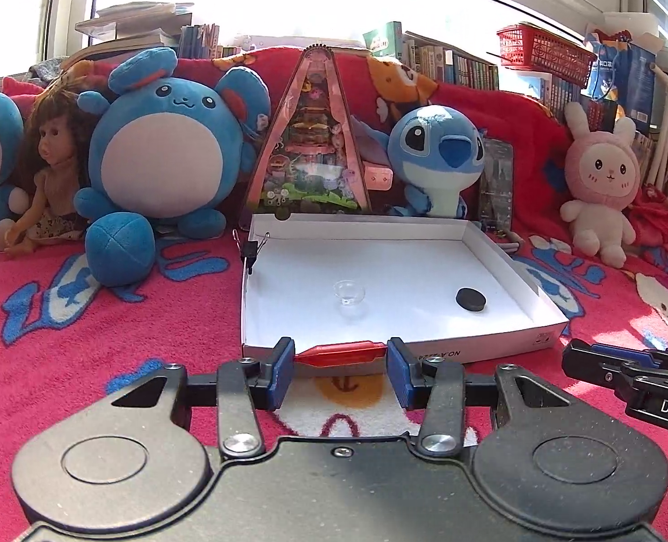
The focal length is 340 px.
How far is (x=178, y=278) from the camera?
31.9cm

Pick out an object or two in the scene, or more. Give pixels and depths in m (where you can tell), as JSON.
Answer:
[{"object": "white shallow box", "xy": [480, 343], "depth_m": 0.253}, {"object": "small clear glass cup", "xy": [349, 292]}, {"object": "black binder clip", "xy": [251, 250], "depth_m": 0.319}, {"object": "doll", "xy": [51, 173]}, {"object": "red pen-like stick", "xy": [343, 353], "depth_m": 0.156}, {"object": "Stitch", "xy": [435, 155], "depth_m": 0.403}]

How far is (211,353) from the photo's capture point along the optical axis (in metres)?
0.249

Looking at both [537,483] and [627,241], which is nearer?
[537,483]

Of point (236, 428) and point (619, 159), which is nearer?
point (236, 428)

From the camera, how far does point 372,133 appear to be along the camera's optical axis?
45.4cm

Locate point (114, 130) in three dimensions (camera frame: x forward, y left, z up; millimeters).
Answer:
(294, 247, 155)

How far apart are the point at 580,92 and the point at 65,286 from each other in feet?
3.052

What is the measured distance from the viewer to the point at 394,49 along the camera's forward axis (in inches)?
18.32

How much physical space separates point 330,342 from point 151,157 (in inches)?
10.75

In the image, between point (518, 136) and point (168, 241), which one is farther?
point (518, 136)

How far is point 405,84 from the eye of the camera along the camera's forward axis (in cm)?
45.4

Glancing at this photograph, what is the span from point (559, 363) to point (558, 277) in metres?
0.191

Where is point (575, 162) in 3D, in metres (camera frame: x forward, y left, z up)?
(0.486, -0.450, 0.200)

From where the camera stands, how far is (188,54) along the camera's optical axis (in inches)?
15.45

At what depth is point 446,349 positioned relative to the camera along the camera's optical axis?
24.6 cm

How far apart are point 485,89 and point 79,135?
67.3 cm

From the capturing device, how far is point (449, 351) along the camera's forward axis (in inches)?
9.81
